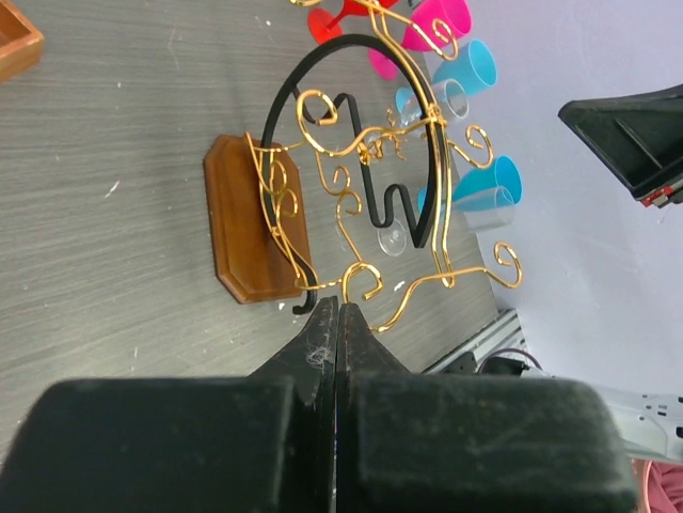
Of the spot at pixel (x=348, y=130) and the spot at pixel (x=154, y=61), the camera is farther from the spot at pixel (x=348, y=130).
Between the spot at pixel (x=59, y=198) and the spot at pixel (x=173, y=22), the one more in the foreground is the spot at pixel (x=59, y=198).
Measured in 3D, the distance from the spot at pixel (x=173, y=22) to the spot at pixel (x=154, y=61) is 2.6 inches.
